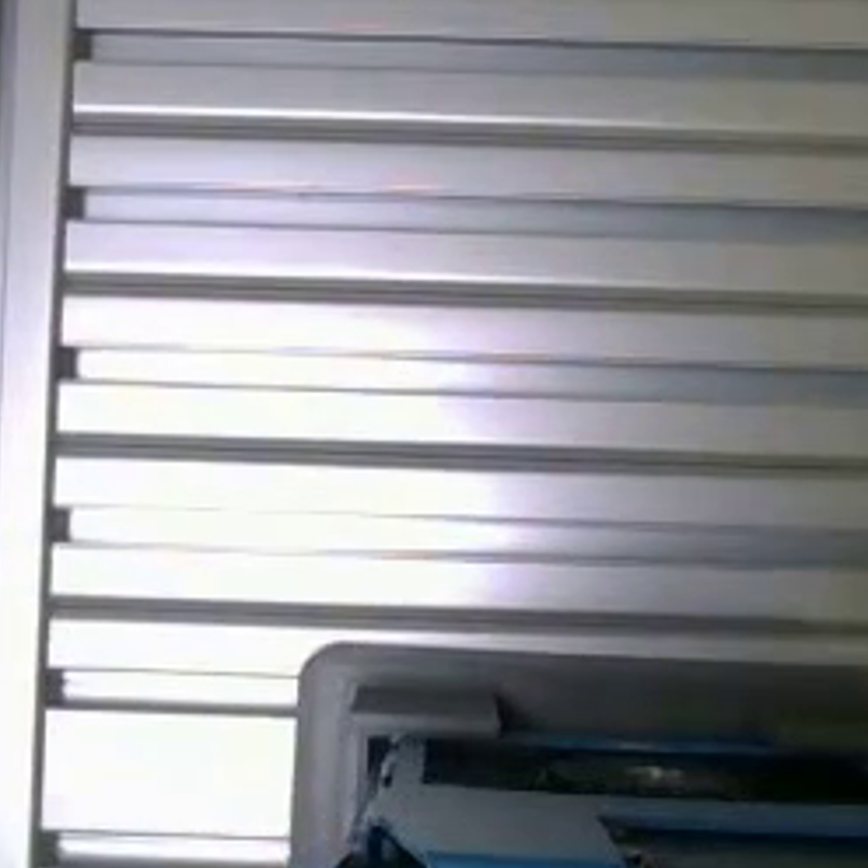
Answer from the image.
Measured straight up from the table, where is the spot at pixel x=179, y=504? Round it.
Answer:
It's 0 in up.
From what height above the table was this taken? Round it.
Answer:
It's 13 in up.
